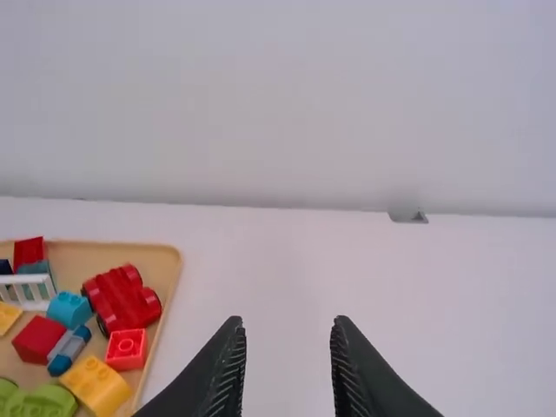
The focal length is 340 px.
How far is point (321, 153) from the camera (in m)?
0.559
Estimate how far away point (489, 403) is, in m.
0.326
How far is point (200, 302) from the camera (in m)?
0.405
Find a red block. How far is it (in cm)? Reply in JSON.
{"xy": [127, 349], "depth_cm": 32.1}
